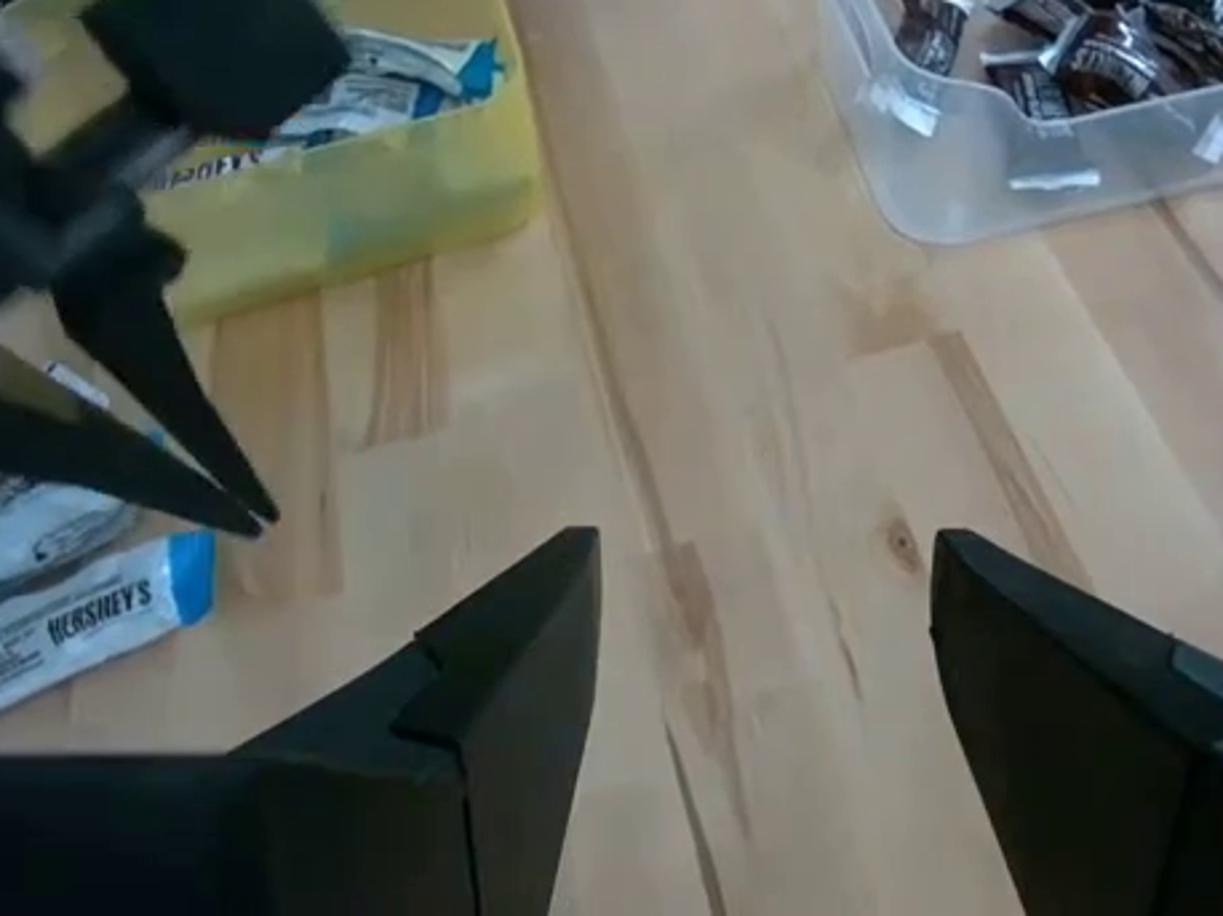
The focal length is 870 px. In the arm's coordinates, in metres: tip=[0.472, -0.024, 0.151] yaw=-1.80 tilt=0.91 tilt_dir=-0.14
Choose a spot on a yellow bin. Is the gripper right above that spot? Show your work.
Yellow bin: pixel (337, 180)
Going straight down, the gripper lands at: (805, 781)
Offset right in the image ≈ -0.144 m
Offset up in the image ≈ 0.180 m
Image right, in the arm's axes = (cos(yaw), sin(yaw)) = (cos(-1.80), sin(-1.80)) = (-0.227, -0.974)
Image up, in the arm's axes = (-sin(yaw), cos(yaw)) = (0.974, -0.227)
Move = offset right × image right + offset up × image up = -0.144 × (-0.227, -0.974) + 0.180 × (0.974, -0.227) = (0.208, 0.099) m
Goal = tip + move = (0.472, -0.024) + (0.208, 0.099) = (0.680, 0.075) m
Distance to move = √(0.208² + 0.099²) = 0.230 m
Lined up (within 0.02 m)? 0.230 ≥ 0.02, so no
